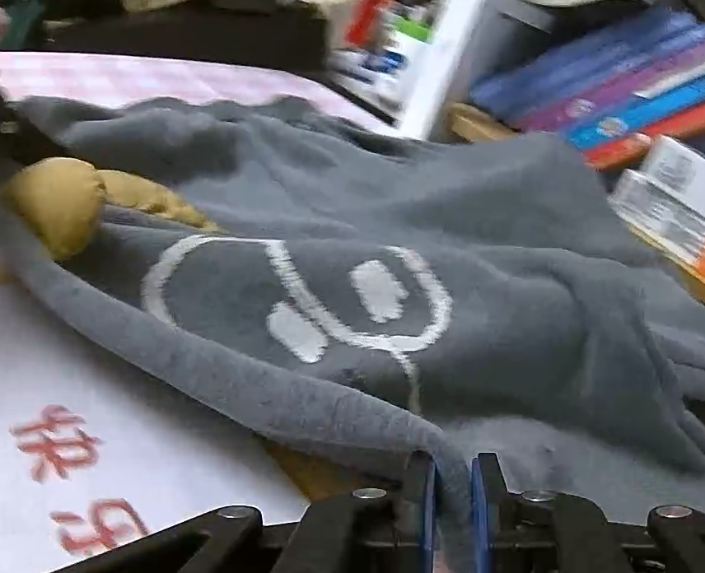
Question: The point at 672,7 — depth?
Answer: 49.7 cm

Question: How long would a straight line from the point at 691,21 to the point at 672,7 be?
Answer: 5.0 cm

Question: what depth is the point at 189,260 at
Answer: 22.9 cm

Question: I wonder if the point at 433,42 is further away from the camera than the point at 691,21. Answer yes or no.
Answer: yes

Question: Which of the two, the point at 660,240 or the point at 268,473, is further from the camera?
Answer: the point at 660,240

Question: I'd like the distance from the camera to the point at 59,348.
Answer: 20.4 cm

